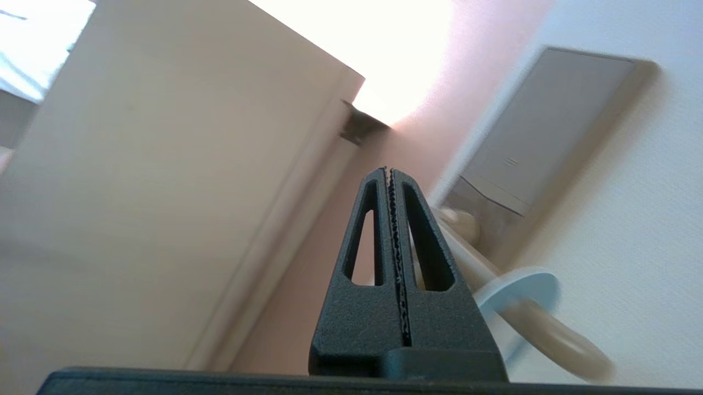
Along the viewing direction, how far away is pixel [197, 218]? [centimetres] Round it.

approximately 56 cm

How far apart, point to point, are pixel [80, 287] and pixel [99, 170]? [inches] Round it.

approximately 8 in

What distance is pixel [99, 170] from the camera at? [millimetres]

approximately 478 mm

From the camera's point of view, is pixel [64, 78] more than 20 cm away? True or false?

true

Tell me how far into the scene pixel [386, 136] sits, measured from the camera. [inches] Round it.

approximately 23 in

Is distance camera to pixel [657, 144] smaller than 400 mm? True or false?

true

